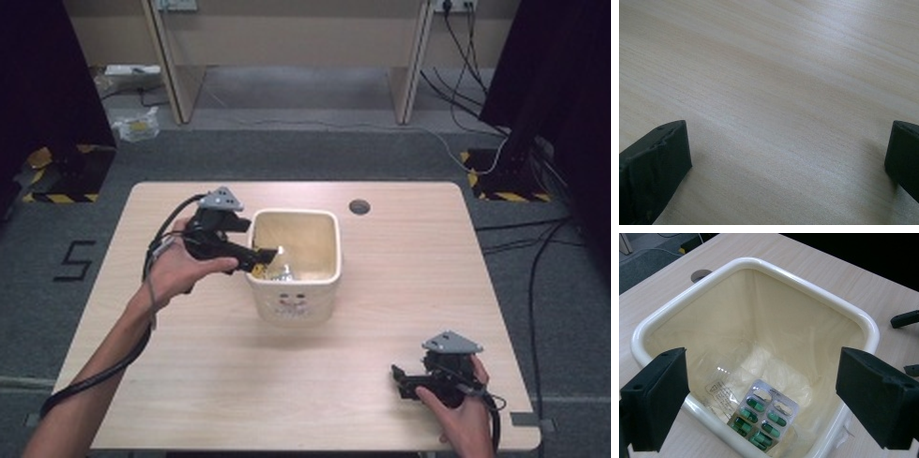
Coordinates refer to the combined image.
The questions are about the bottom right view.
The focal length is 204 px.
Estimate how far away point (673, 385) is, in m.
0.082
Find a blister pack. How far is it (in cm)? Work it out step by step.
Position in the image: (764, 415)
Endpoints: (741, 401), (786, 431)
Apparent size = √((786 - 741)² + (431 - 401)²) = 54 px
Actual size ≈ 5.3 cm
Distance = focal length · actual size / apparent size = 204 · 5.3 / 54 = 20.0 cm
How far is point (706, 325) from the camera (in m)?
0.221
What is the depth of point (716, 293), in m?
0.209
